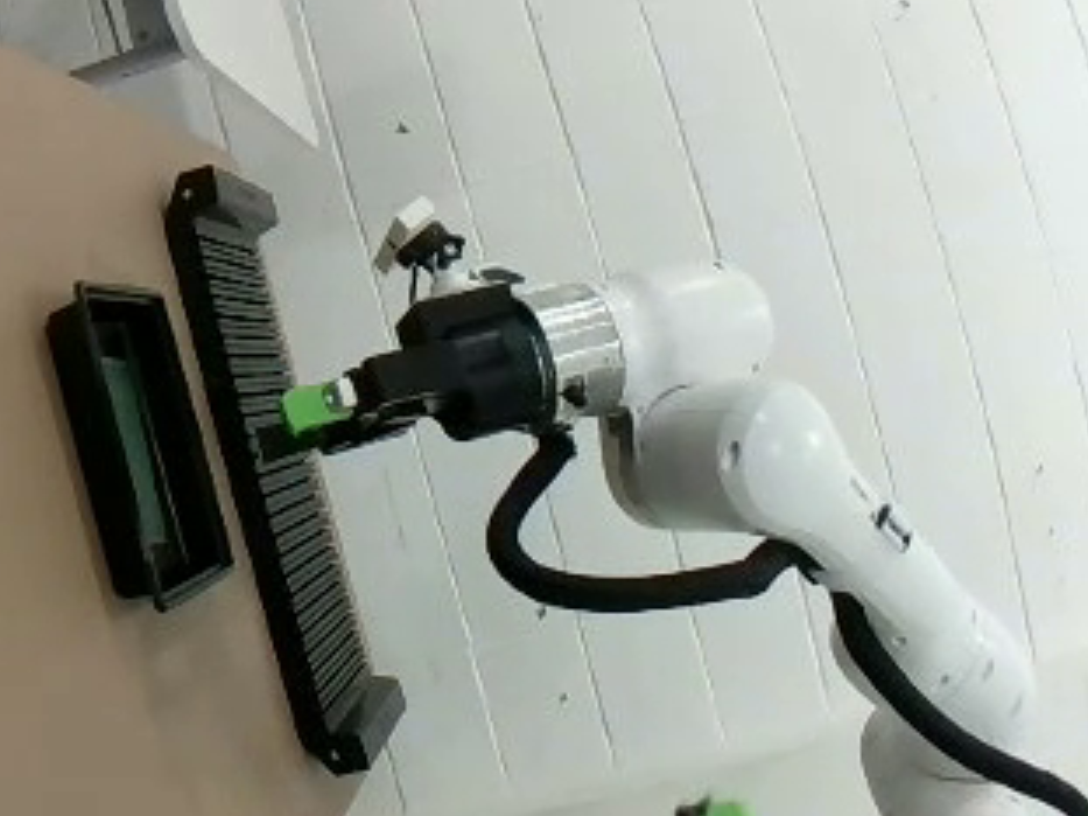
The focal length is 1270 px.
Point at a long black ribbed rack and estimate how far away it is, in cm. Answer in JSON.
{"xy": [218, 215], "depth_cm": 96.1}
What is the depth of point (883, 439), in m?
2.02
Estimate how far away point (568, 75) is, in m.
2.08
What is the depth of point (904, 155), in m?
1.98
